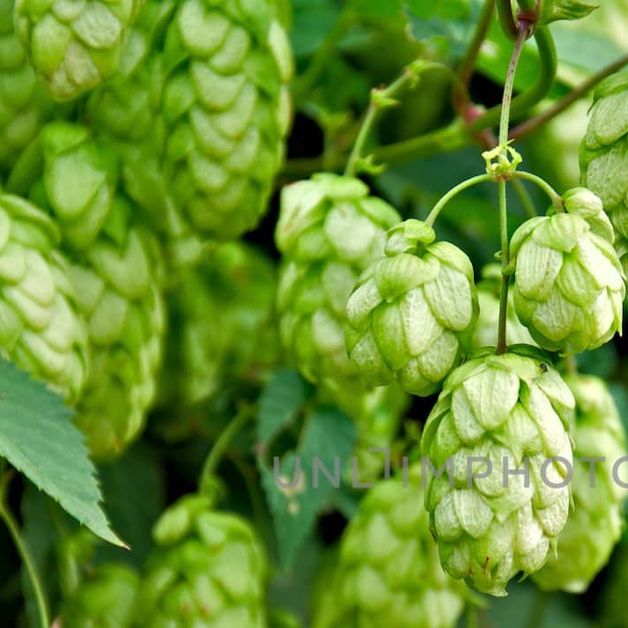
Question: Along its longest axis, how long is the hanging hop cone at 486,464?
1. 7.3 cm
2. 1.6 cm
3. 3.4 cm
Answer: 3

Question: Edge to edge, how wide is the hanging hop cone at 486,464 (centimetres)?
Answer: 2.1 cm

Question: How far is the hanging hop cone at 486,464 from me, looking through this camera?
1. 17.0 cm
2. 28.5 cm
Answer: 2

